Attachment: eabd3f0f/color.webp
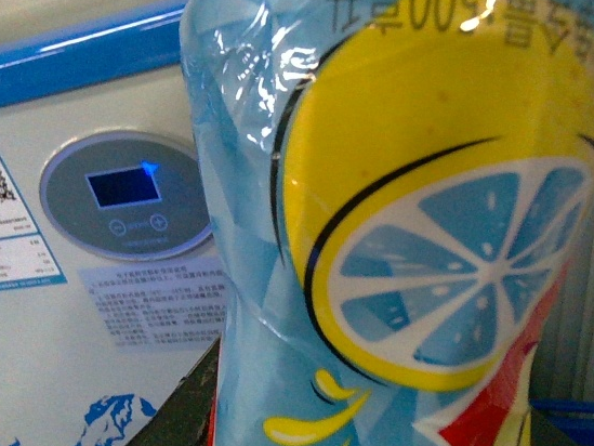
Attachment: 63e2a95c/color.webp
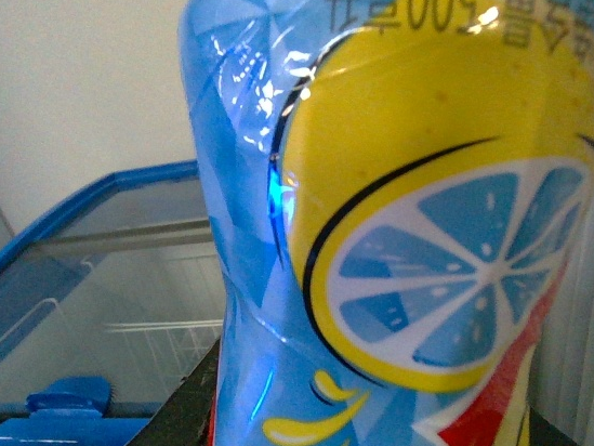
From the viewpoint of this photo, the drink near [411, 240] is 5.9 centimetres away.
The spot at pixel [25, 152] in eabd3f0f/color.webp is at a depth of 21.5 centimetres.
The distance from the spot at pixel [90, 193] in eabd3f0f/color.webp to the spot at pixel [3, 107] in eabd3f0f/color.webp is 5.7 centimetres.
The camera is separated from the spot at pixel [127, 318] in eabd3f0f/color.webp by 25.5 centimetres.
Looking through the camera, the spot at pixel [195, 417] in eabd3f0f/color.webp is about 7.0 centimetres away.
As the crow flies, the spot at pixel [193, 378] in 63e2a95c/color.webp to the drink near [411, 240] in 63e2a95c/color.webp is 4.7 centimetres.
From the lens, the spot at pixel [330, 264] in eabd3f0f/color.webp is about 6.2 centimetres away.
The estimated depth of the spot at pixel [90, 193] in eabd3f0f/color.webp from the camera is 21.5 centimetres.
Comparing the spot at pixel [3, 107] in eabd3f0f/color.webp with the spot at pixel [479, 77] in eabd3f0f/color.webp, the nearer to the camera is the spot at pixel [479, 77] in eabd3f0f/color.webp.
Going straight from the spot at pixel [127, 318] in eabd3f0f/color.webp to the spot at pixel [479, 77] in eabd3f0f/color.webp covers 24.7 centimetres.
